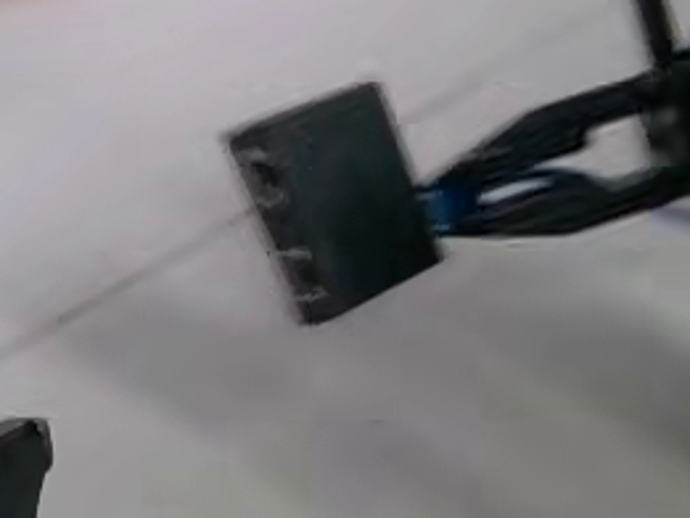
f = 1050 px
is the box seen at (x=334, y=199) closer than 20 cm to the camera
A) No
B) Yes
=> A)
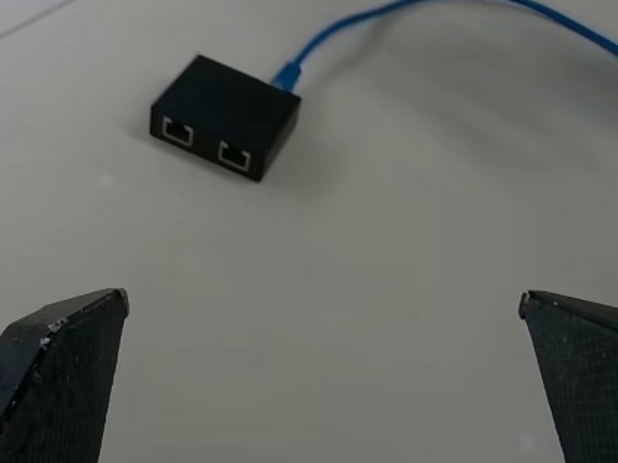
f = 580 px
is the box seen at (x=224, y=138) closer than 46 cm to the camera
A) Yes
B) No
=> A)
